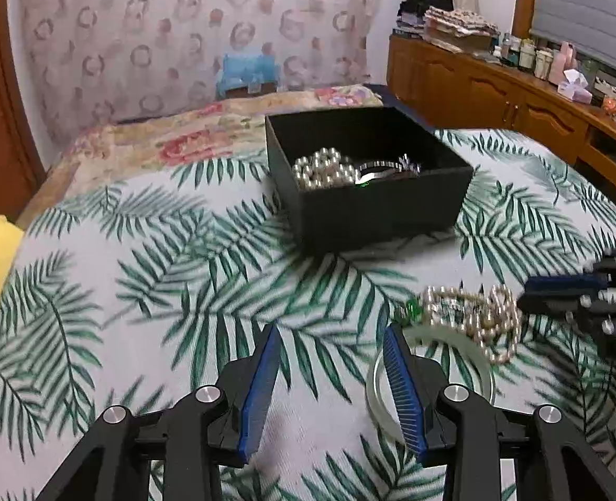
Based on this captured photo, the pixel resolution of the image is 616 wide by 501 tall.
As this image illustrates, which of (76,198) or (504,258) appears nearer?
(504,258)

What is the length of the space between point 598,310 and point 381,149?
0.246 metres

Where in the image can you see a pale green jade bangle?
(438, 357)

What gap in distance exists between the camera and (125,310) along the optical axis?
189 mm

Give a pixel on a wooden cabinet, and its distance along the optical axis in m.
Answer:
[517, 100], 1.101 m

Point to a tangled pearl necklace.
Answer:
(480, 315)

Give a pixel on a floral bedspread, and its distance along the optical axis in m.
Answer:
(208, 132), 1.085 m

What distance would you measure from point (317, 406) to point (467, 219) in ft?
0.645

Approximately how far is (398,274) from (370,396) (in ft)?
0.288

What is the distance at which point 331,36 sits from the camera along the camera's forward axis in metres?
1.741

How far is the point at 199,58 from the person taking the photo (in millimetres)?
1642

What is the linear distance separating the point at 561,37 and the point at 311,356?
6.567 feet

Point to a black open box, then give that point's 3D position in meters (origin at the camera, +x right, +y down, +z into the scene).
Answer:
(375, 205), at (0.043, -0.028, 0.200)

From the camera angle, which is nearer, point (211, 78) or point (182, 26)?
point (182, 26)

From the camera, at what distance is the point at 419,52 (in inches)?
64.16

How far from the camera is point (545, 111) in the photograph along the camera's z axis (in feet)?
3.206

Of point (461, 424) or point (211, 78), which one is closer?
point (461, 424)

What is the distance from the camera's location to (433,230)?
9.30 inches

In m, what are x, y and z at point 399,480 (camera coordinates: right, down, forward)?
(0.041, 0.108, 0.118)

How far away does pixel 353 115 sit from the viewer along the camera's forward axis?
11.12 inches

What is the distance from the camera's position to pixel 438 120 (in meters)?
1.682

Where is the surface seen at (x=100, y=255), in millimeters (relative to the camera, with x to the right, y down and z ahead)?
(-172, 4, 226)
